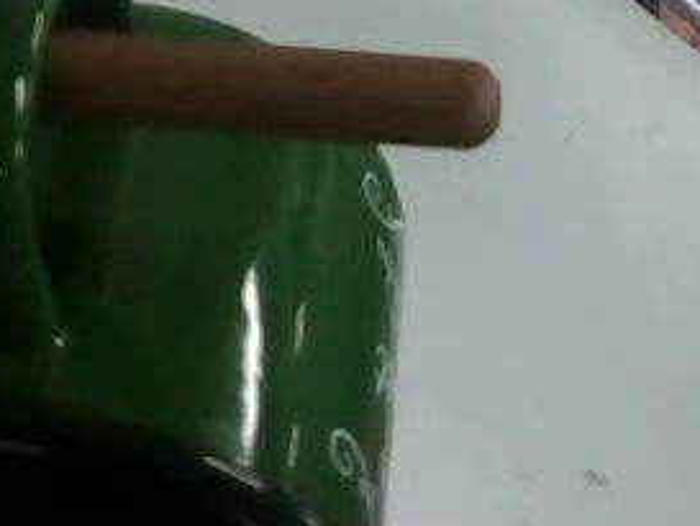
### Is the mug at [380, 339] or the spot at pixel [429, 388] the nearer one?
The mug at [380, 339].

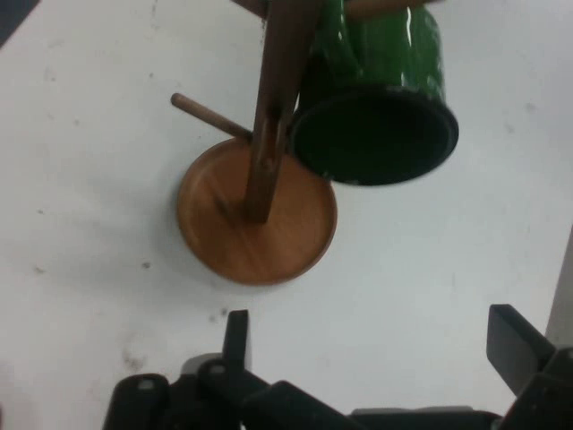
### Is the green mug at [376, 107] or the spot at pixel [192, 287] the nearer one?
The green mug at [376, 107].

